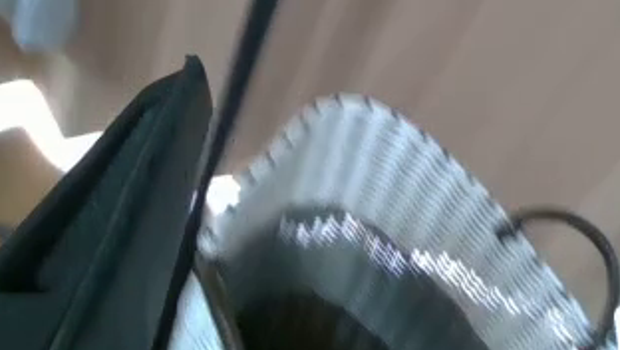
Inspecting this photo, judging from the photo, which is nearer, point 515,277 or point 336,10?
point 515,277

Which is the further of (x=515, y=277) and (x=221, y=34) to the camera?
(x=221, y=34)

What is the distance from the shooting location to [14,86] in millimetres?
969

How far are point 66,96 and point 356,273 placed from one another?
0.507 meters

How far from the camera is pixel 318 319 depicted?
0.812 metres

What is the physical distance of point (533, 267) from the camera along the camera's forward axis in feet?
1.872

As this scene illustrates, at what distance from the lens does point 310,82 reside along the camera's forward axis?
919mm

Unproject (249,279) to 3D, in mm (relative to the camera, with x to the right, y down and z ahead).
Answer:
(-64, 115, 752)

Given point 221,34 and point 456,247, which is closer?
point 456,247

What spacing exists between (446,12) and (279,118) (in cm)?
31.4

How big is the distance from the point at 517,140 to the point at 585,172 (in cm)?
13.0

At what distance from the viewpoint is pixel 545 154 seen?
38.20 inches

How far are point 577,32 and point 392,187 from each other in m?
0.345

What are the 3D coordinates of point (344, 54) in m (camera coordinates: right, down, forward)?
(0.048, -0.163, 0.871)

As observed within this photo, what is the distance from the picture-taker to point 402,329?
29.17 inches

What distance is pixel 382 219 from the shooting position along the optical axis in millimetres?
702

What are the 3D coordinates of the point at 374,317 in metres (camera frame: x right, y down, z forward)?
(0.078, 0.167, 0.776)

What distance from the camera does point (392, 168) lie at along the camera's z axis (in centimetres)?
66.5

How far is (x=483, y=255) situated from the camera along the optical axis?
609 millimetres

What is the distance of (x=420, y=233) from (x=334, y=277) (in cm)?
15.6

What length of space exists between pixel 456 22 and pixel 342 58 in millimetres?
163
